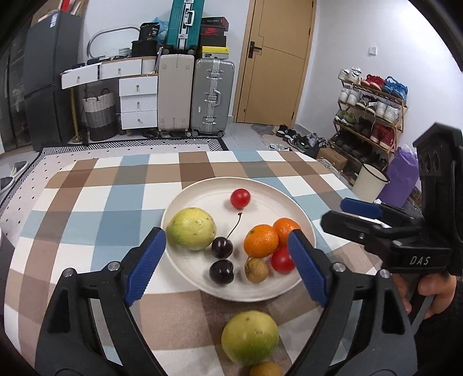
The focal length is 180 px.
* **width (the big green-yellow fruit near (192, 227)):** 5.8cm
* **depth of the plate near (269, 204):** 32.5cm
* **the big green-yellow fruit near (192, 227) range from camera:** 20.5cm
